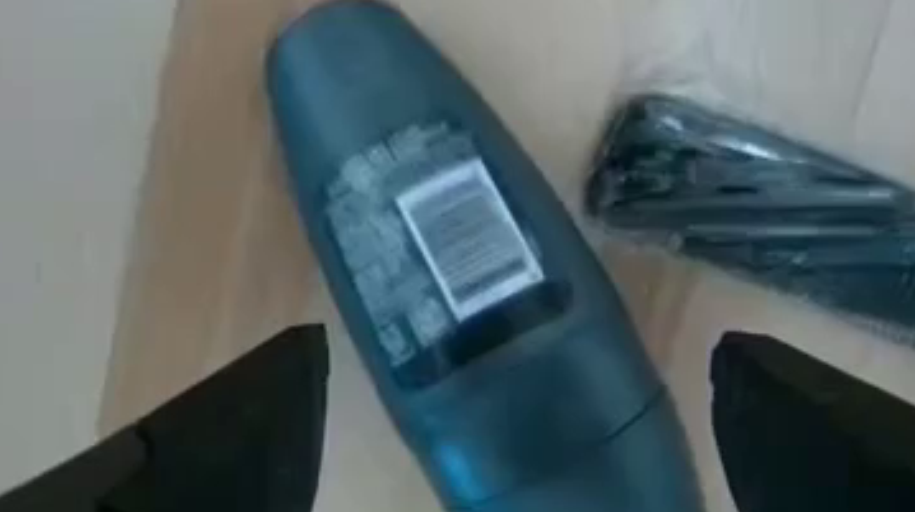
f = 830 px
**What about the black wrapped comb, within 0.046 m of the jaw tips? Answer in JSON.**
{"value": false}

**What about the dark oval roll-on bottle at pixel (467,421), within 0.01 m of the jaw tips? Answer in JSON.**
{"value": false}

